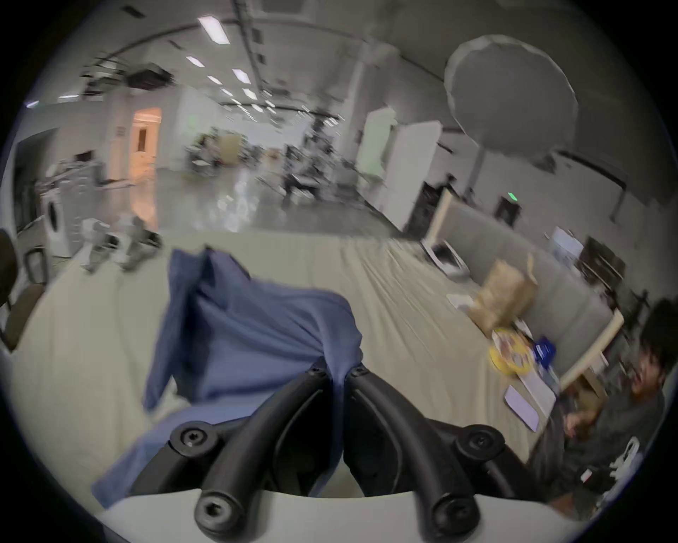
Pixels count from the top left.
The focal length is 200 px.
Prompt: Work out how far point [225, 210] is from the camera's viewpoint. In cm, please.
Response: ~243.7 cm

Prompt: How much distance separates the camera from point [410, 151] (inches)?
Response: ~105.8 in

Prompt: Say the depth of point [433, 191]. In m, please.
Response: ~3.535 m

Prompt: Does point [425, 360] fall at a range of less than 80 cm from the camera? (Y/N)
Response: Y

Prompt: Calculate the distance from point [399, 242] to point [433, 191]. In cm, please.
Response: ~319.2 cm

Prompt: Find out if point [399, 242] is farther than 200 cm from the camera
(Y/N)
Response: N

